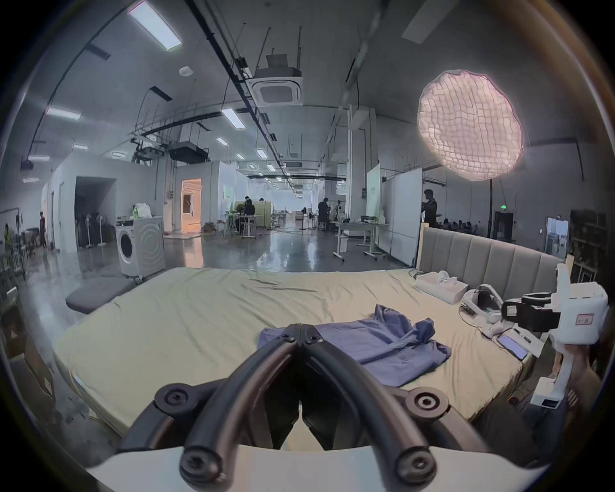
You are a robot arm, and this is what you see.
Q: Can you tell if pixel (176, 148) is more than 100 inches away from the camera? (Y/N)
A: Y
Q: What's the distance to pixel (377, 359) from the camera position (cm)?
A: It's about 44.5 centimeters away.
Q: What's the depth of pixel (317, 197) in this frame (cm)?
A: The depth is 751.8 centimeters.
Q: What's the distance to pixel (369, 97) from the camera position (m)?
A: Depth: 4.634 meters.
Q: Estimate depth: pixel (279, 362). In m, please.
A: Its depth is about 0.072 meters.
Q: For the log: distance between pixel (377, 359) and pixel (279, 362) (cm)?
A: roughly 51.3 centimeters
